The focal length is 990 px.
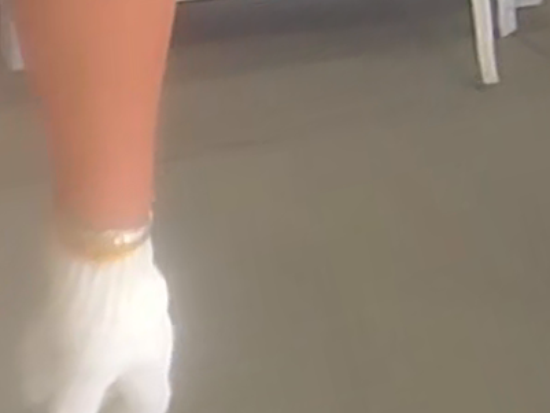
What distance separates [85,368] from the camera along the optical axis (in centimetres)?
52.1

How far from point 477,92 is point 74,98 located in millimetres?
1112

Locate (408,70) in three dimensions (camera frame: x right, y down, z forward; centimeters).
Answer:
(20.0, -20.9, 155.2)

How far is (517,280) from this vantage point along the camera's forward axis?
4.503 feet

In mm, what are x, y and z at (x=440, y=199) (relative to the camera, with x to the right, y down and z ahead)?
(231, -12, 1460)

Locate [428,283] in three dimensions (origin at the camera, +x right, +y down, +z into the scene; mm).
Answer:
(204, 103, 1402)

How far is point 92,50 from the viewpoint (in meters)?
0.44

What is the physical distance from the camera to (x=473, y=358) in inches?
52.61

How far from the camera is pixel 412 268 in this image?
142.2cm

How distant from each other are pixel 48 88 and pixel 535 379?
0.99 m

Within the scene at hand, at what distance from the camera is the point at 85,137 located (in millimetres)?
460

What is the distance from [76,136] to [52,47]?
0.05 metres

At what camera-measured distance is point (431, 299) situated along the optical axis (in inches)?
54.78

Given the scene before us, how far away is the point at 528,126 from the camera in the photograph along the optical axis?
1.52m

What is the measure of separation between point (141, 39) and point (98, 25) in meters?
0.02

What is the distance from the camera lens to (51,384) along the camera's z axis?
0.56 m
